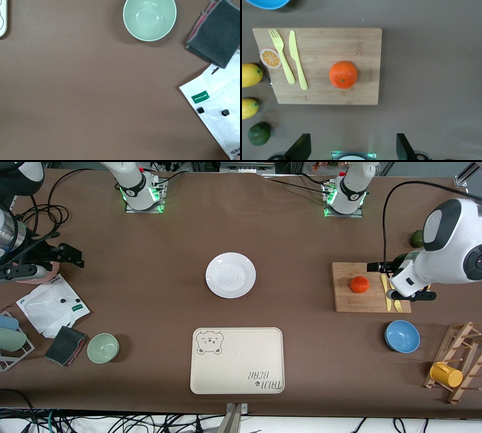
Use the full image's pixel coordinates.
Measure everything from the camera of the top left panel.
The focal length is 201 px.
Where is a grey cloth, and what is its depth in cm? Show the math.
Position in the image: (222, 30)
Edges: (198, 17), (239, 43)
Size in pixels = √((239 - 198)² + (43 - 17)²) = 49 px
True size ≈ 12.1 cm
Distance = focal length · true size / size in pixels = 201 · 12.1 / 49 = 49.6 cm
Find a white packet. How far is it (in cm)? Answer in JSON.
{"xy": [235, 107], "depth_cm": 53.5}
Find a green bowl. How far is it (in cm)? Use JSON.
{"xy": [149, 13], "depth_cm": 49.3}
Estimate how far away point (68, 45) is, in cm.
52.6
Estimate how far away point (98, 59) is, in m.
0.530
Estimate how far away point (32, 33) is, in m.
0.524
